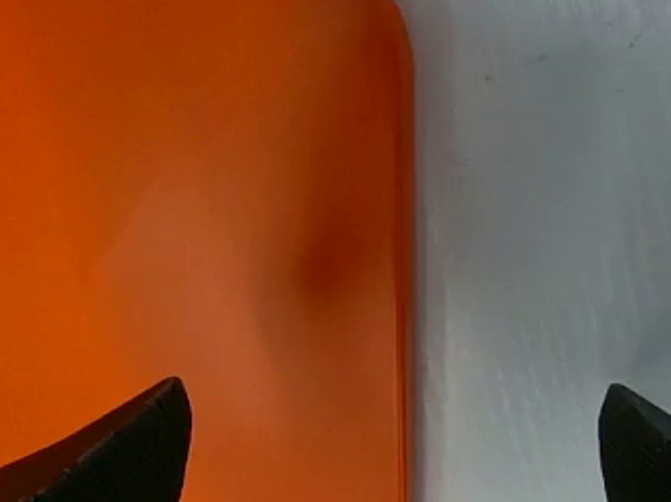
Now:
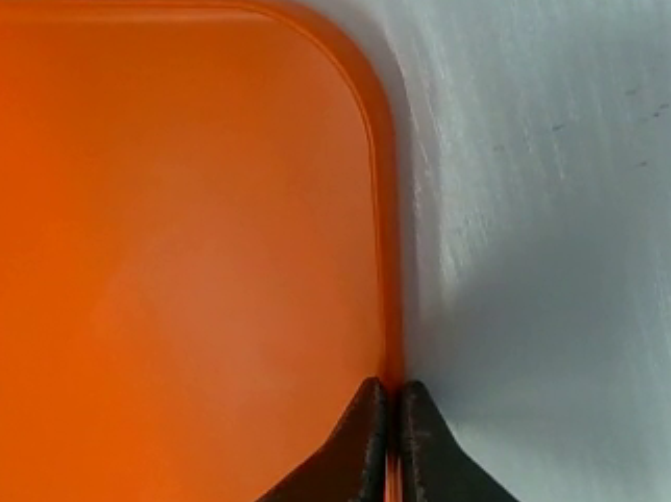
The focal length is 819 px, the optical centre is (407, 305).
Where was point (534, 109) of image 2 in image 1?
[524, 41]
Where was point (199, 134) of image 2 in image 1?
[214, 64]
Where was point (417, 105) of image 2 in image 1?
[418, 37]
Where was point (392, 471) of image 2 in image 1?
on the gripper
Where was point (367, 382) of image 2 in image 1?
moved
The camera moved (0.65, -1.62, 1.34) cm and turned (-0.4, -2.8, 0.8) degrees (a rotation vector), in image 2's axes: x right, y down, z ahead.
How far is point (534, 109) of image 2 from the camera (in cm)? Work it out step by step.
In image 1: (524, 41)
Lens distortion: small
Without the rotation = (524, 41) rotated by (0.4, 2.8, -0.8) degrees = (562, 31)
Shift in y = 31 - 109 = -78 px
Pixels from centre = 31 - 305 = -274 px
Depth = (focal length · move down - pixels from centre · move ahead) / shift = (819 · (-1.62) - (-274) · 1.34) / (-78) = (-1326.78 - (-367.16)) / (-78) = -959.62 / (-78) = 12.3 cm
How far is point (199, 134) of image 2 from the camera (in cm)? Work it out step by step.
In image 1: (214, 64)
Lens distortion: small
Without the rotation = (214, 64) rotated by (0.4, 2.8, -0.8) degrees = (252, 63)
Shift in y = 63 - 134 = -71 px
Pixels from centre = 63 - 305 = -242 px
Depth = (focal length · move down - pixels from centre · move ahead) / shift = (819 · (-1.62) - (-242) · 1.34) / (-71) = (-1326.78 - (-324.28)) / (-71) = -1002.5 / (-71) = 14.1 cm
